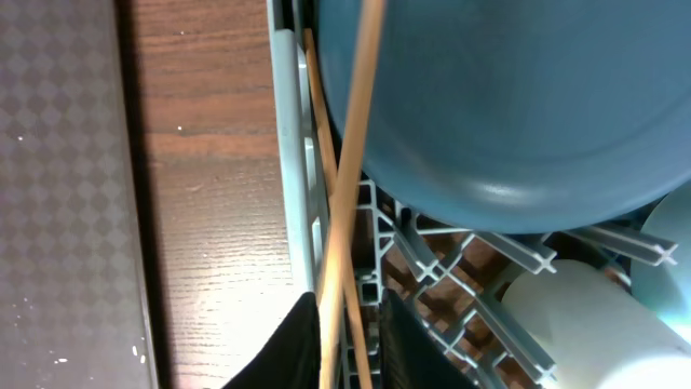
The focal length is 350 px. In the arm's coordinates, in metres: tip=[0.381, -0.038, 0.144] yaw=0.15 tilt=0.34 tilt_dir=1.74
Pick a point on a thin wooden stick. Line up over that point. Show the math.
Thin wooden stick: pixel (313, 68)
Where the gripper would land: (344, 222)
Gap right in the picture ≈ -0.014 m
Gap up in the picture ≈ 0.086 m
Picture right, in the arm's axes = (cos(yaw), sin(yaw)) = (cos(0.15), sin(0.15)) = (0.989, 0.149)
Picture up, in the arm's axes = (-sin(yaw), cos(yaw)) = (-0.149, 0.989)
Move = gap right · picture right + gap up · picture up = -0.014 · (0.989, 0.149) + 0.086 · (-0.149, 0.989) = (-0.027, 0.083) m
Goal = tip + move = (0.381, -0.038) + (-0.027, 0.083) = (0.354, 0.045) m
Length of the move = √((-0.027)² + 0.083²) = 0.087 m
Lined up before moving (within 0.02 m)? 0.087 ≥ 0.02, so no
